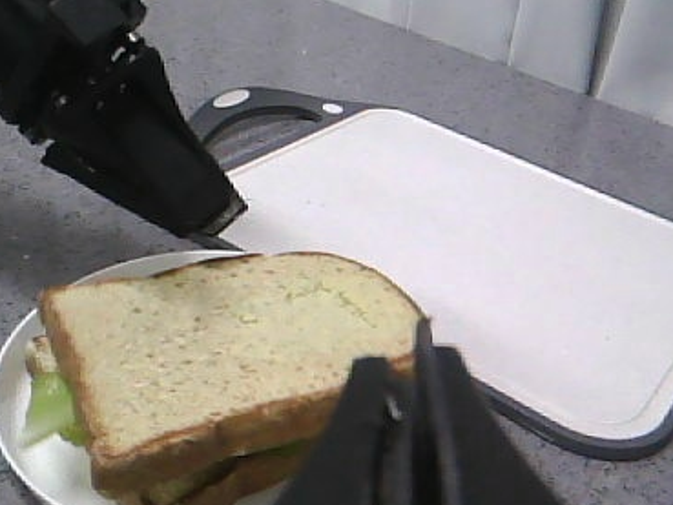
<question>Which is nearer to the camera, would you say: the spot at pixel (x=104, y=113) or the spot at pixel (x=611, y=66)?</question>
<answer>spot at pixel (x=104, y=113)</answer>
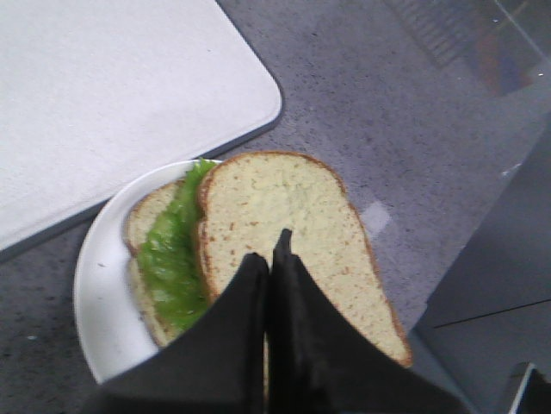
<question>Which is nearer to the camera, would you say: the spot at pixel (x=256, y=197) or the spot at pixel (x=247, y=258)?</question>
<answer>spot at pixel (x=247, y=258)</answer>
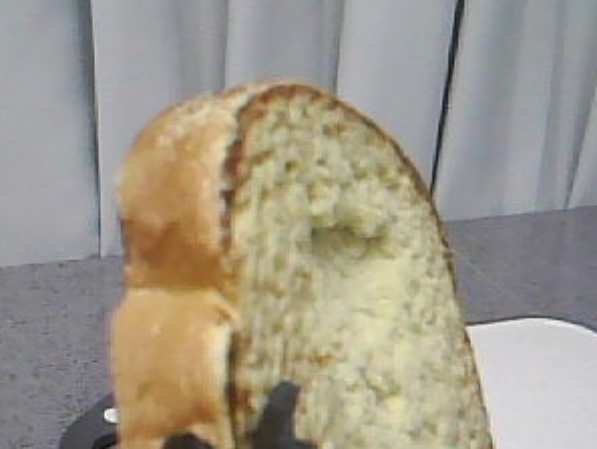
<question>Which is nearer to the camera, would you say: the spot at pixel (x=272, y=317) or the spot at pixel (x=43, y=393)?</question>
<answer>spot at pixel (x=272, y=317)</answer>
